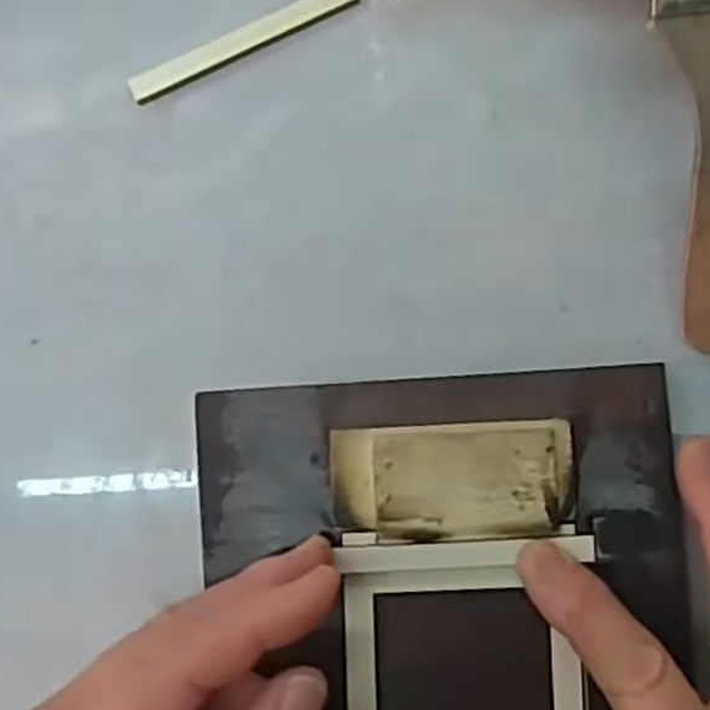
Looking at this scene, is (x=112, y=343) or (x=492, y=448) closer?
(x=492, y=448)

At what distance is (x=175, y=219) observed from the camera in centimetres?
29.5

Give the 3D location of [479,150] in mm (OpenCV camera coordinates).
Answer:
(42, -66, 289)

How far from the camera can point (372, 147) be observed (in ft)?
0.954

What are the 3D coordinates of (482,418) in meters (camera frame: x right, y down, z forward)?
(0.041, 0.020, 0.274)

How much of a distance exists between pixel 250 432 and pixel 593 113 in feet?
0.494

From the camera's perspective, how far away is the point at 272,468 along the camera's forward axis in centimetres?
27.8

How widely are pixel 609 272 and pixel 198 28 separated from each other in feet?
0.517

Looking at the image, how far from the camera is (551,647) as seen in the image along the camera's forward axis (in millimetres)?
263

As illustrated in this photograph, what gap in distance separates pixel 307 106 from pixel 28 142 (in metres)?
0.093

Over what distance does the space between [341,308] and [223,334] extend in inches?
1.51

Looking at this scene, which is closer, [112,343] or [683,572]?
[683,572]

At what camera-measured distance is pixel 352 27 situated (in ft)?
0.962

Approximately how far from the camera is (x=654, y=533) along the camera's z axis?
266 millimetres

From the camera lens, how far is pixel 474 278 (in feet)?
0.939

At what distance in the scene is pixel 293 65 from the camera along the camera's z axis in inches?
11.64

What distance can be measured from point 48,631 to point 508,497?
150 millimetres

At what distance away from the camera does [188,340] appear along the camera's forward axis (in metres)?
0.288

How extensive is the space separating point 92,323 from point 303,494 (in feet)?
0.287

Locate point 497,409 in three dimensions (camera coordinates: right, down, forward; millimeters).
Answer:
(46, 17, 275)
